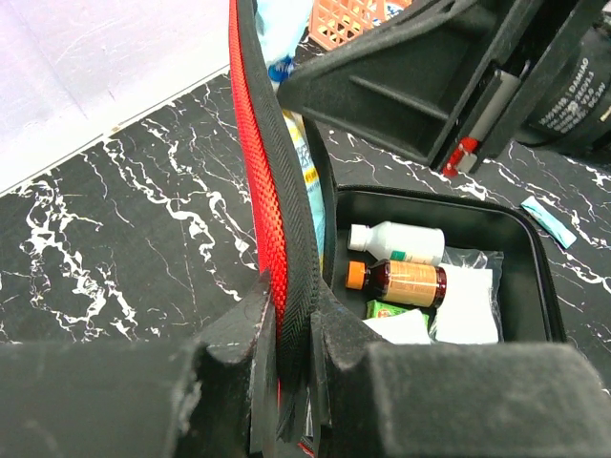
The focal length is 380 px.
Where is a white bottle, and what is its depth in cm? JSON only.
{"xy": [389, 240], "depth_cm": 40.5}
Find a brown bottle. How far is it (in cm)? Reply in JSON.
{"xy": [399, 281], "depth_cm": 37.9}
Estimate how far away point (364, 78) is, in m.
0.171
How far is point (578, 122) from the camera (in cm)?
17.0
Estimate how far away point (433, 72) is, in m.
0.169
